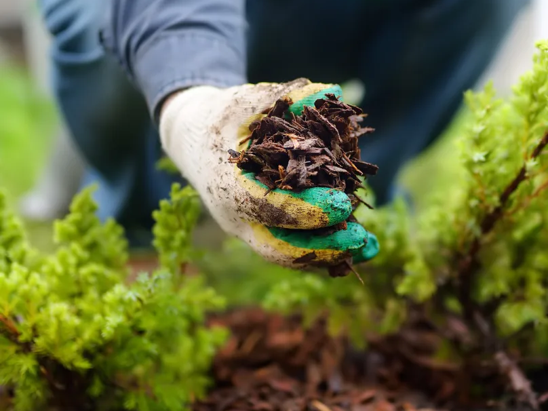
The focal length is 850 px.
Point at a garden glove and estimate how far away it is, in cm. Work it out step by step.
Position in the image: (241, 190)
Edge pixels: (180, 93), (338, 262)
Size in the image = √((338 - 180)² + (262 - 93)²) = 231 px
True size ≈ 15.1 cm
Distance = focal length · true size / size in the image = 850 · 15.1 / 231 = 55.6 cm
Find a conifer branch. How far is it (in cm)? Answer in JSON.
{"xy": [491, 224], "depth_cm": 64.7}
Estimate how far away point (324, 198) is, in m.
0.52
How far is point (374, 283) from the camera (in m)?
0.75
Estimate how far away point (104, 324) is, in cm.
60.1
